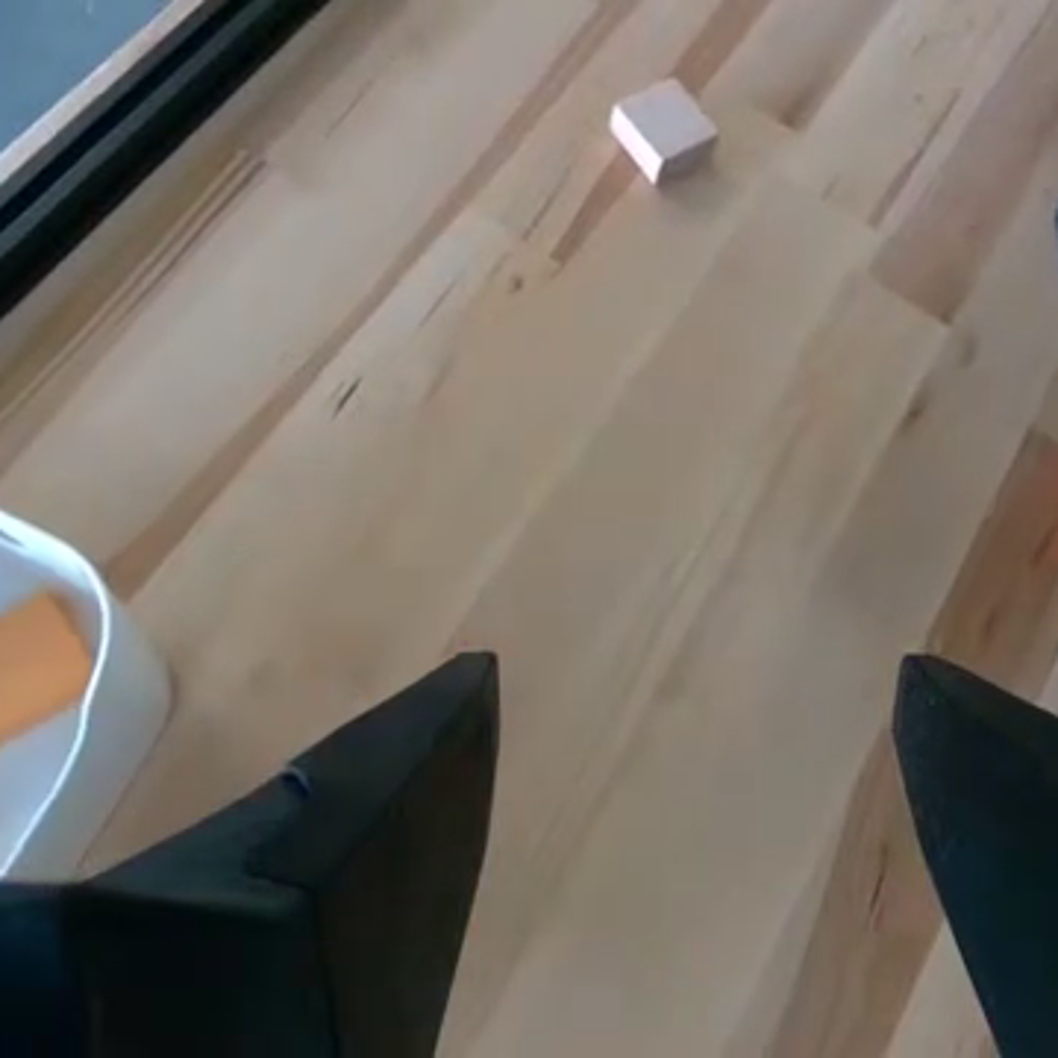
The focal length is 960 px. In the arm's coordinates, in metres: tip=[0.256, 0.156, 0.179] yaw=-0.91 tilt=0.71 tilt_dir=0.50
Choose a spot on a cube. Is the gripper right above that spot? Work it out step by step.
Cube: at (662, 127)
Going straight down, the gripper lands at: (574, 819)
Error right in the image ≈ 0.028 m
Error up in the image ≈ 0.253 m
Image right, in the arm's axes = (cos(yaw), sin(yaw)) = (cos(-0.91), sin(-0.91)) = (0.614, -0.790)
Image up, in the arm's axes = (-sin(yaw), cos(yaw)) = (0.790, 0.614)
Move = error right · image right + error up · image up = 0.028 · (0.614, -0.790) + 0.253 · (0.790, 0.614) = (0.217, 0.133) m
Target = tip + move = (0.256, 0.156) + (0.217, 0.133) = (0.473, 0.289) m
Distance to move = √(0.217² + 0.133²) = 0.255 m
Lined up (within 0.02 m)? 0.255 ≥ 0.02, so no
